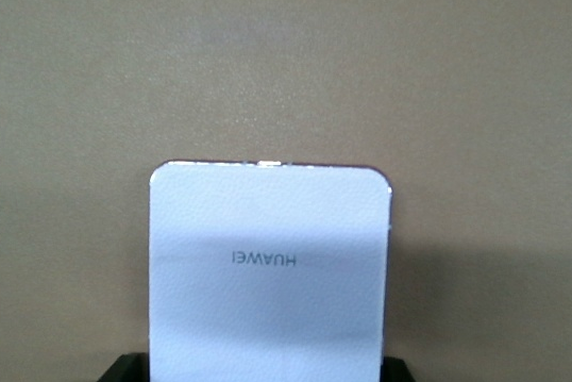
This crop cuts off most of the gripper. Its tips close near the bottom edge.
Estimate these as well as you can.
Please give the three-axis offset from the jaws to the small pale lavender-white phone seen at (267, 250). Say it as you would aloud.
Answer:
zero centimetres to the right / five centimetres up / three centimetres back
